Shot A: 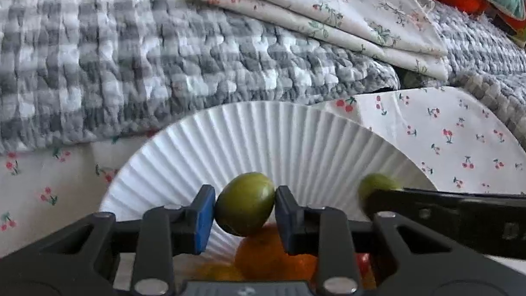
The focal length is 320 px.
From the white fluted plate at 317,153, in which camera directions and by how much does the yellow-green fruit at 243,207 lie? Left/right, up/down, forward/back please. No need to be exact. left 49 mm, down 16 mm and back 72 mm
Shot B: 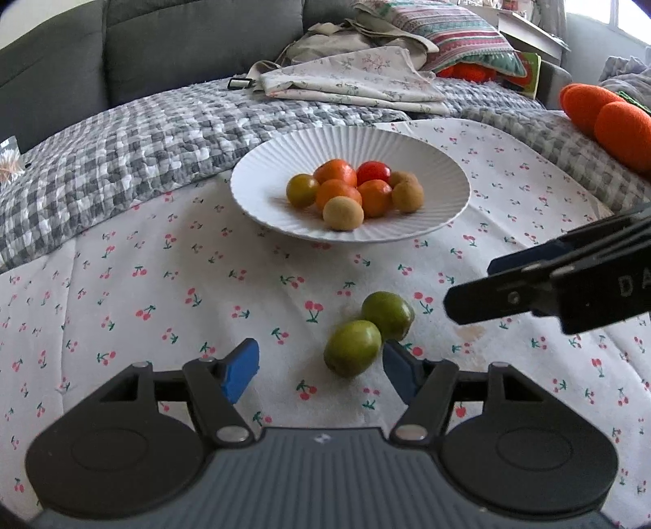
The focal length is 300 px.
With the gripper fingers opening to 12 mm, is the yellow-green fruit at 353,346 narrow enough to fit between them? no
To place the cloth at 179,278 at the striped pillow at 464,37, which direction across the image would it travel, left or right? right
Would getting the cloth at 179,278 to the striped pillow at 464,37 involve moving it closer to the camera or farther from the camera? farther
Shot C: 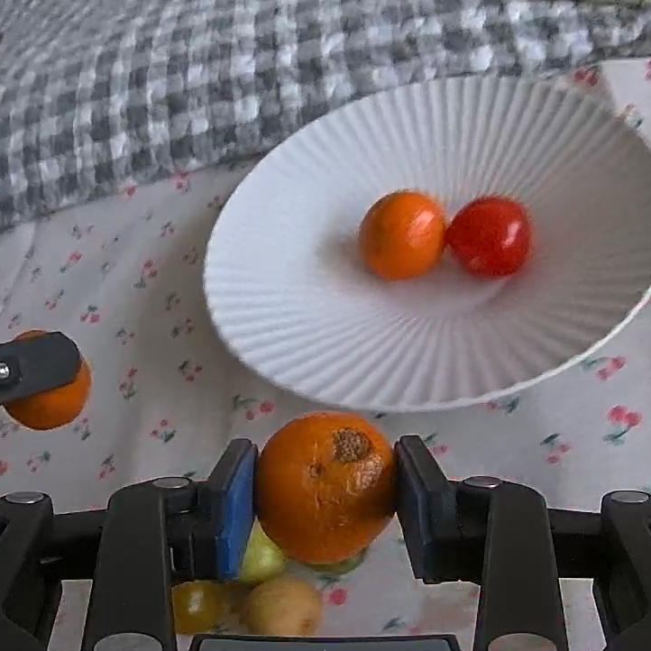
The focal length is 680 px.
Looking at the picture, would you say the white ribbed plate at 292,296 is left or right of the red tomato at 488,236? left
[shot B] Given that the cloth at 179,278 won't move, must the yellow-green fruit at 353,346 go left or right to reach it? left
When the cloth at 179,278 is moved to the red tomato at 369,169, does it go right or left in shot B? right
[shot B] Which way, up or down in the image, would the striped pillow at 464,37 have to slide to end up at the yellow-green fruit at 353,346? down
